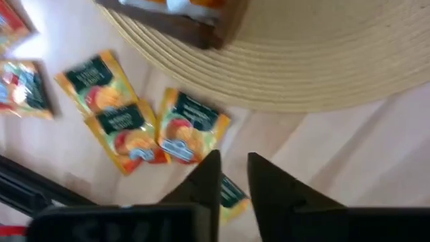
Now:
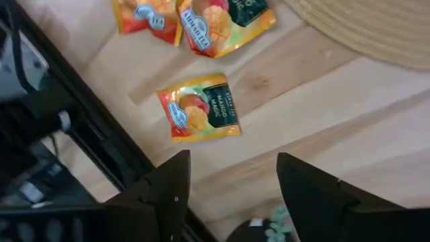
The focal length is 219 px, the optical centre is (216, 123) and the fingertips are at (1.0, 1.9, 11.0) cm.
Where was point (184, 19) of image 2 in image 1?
[164, 148]
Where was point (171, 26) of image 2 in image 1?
[159, 154]
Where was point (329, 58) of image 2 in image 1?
[285, 124]
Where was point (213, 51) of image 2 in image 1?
[197, 156]
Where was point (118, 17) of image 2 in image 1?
[119, 165]
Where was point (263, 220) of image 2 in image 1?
out of view
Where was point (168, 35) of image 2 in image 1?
[161, 159]
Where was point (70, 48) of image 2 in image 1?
[94, 193]
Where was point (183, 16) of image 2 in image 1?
[163, 146]
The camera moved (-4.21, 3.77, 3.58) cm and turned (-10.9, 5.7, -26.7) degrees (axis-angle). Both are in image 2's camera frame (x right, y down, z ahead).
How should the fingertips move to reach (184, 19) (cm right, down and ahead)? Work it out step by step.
Same point in image 1: (164, 148)
Lens distortion: small
Without the rotation = (164, 148) rotated by (10.9, -5.7, 26.7) degrees = (144, 76)
Disparity in y = 76 - 19 = 57 px
Pixels from centre = 76 - 123 = -47 px
Depth = (focal length · move down - pixels from centre · move ahead) / disparity = (219 · 3.77 - (-47) · 3.58) / 57 = (825.63 - (-168.26)) / 57 = 993.89 / 57 = 17.4 cm
Right of the camera = (x - centre x) · depth / focal length = (184 - 216) · 17.4 / 219 = -2.5 cm
Down from the camera = (y - centre y) · depth / focal length = (19 - 123) · 17.4 / 219 = -8.3 cm
Offset = (right, down, depth) - fingertips = (-2.5, -8.3, 17.4) - (1.0, 1.9, 11.0) = (-3.5, -10.2, 6.4) cm
Is that point where the fingertips would close? no
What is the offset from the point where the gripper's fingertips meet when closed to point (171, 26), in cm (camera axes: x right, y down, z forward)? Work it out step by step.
Same point in image 1: (159, 154)
Lens distortion: small
Without the rotation = (159, 154) rotated by (10.9, -5.7, 26.7) degrees = (137, 79)
Disparity in y = 79 - 26 = 53 px
Pixels from centre = 79 - 123 = -44 px
Depth = (focal length · move down - pixels from centre · move ahead) / disparity = (219 · 3.77 - (-44) · 3.58) / 53 = (825.63 - (-157.52)) / 53 = 983.15 / 53 = 18.6 cm
Right of the camera = (x - centre x) · depth / focal length = (171 - 216) · 18.6 / 219 = -3.8 cm
Down from the camera = (y - centre y) · depth / focal length = (26 - 123) · 18.6 / 219 = -8.2 cm
Offset = (right, down, depth) - fingertips = (-3.8, -8.2, 18.6) - (1.0, 1.9, 11.0) = (-4.8, -10.1, 7.6) cm
Is that point where the fingertips would close? no
